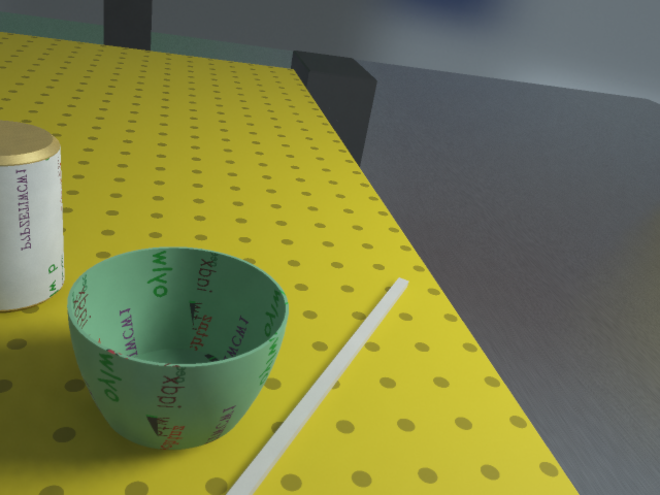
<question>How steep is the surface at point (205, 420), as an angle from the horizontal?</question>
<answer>About 75 deg.</answer>
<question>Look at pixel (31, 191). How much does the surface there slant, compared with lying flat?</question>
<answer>About 90 deg.</answer>
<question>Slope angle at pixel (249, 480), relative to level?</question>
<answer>About 0 deg.</answer>
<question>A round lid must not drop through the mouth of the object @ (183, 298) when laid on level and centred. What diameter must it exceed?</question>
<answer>About 11.2 centimeters.</answer>
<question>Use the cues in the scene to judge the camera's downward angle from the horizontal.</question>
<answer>About 27 deg.</answer>
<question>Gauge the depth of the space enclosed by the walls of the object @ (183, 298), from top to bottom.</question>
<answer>About 6.6 centimeters.</answer>
